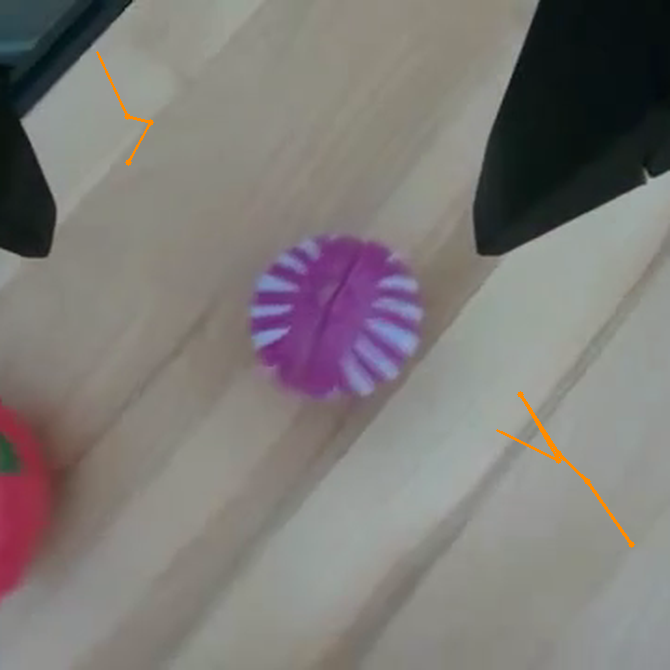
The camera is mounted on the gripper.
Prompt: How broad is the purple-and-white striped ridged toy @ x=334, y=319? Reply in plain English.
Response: The purple-and-white striped ridged toy @ x=334, y=319 is approximately 53 mm in width.

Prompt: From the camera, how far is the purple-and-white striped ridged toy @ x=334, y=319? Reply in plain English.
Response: The distance from the camera to the purple-and-white striped ridged toy @ x=334, y=319 is 180 mm.

